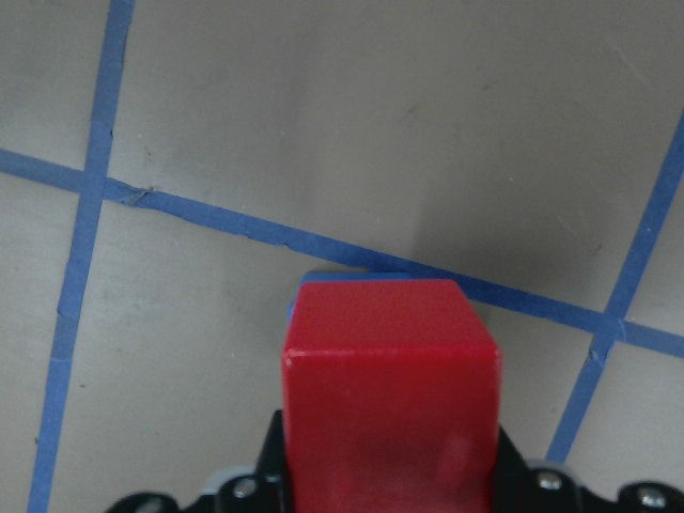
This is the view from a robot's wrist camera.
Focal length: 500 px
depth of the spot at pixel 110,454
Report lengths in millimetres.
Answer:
241 millimetres
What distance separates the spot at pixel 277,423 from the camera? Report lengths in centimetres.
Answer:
14.0 centimetres
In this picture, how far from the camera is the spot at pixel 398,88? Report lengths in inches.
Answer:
8.1 inches
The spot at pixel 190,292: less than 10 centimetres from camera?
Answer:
no
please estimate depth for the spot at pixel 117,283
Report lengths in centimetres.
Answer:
22.3 centimetres
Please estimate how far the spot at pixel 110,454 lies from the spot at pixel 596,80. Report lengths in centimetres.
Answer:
27.7 centimetres
